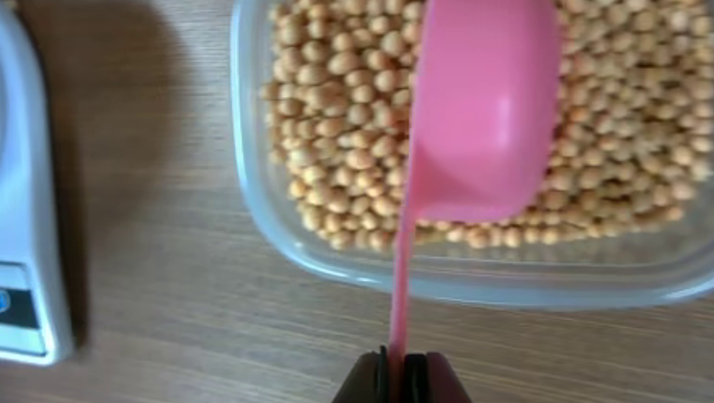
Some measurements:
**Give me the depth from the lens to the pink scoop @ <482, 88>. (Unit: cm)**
12.6

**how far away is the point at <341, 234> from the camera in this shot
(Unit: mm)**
168

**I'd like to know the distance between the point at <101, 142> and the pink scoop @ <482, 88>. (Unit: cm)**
23.4

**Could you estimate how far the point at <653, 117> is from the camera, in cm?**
16.5

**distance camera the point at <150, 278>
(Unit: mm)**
291

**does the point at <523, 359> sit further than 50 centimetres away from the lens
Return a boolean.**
false

